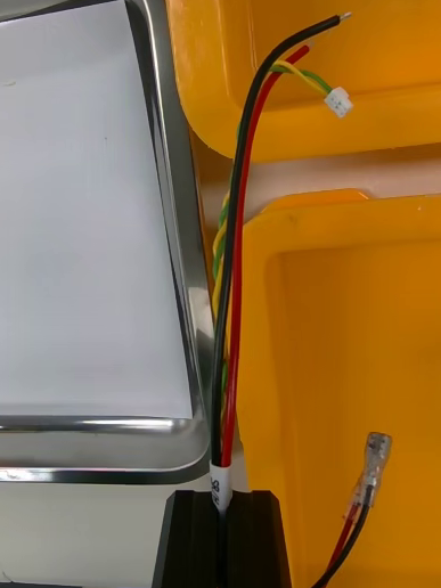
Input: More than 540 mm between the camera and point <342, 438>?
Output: No
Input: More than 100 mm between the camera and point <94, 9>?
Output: Yes
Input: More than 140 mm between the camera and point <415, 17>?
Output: Yes
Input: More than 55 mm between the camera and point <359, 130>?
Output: Yes
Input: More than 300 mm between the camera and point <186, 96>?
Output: No
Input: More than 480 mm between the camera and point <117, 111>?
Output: No
